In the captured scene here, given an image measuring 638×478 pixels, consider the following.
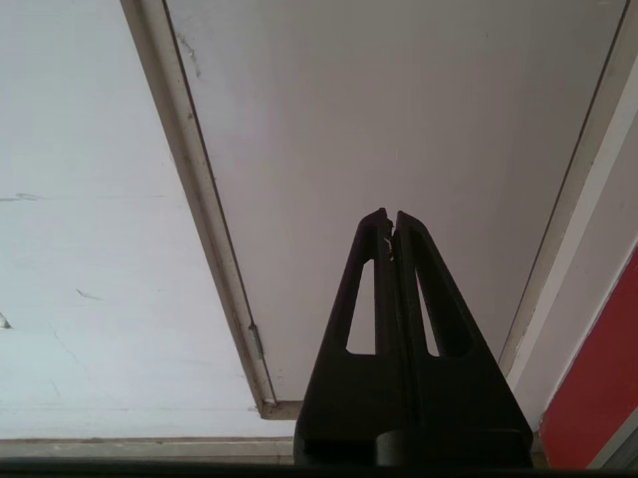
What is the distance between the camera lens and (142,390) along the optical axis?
0.955 meters

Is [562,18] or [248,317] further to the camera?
[248,317]

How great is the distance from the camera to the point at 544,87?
0.517 metres

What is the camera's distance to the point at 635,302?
61.7cm

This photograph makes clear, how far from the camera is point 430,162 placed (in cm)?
59.3

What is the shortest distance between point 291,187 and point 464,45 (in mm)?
293

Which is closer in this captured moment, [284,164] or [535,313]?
[284,164]

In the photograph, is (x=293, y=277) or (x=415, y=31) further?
(x=293, y=277)

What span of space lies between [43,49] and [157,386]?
689 mm

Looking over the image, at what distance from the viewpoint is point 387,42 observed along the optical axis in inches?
19.55

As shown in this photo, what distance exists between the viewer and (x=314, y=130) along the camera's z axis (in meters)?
0.573

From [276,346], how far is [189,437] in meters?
0.419

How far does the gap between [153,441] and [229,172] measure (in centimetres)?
82.8

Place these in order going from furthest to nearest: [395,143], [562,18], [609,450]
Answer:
[609,450], [395,143], [562,18]

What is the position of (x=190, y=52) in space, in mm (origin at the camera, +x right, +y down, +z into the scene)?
(-149, -218, 517)

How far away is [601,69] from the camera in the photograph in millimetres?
497

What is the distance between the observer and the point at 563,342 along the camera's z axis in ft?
2.541

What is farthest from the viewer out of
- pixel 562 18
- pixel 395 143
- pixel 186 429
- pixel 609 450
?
pixel 186 429

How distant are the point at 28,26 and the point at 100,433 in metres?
0.966

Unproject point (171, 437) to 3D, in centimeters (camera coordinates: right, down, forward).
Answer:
(-36.6, 49.5, 109.7)

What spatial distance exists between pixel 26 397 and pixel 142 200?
2.253 ft

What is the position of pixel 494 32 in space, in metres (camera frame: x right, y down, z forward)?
(0.201, -0.237, 0.481)

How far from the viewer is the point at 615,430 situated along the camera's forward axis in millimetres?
665
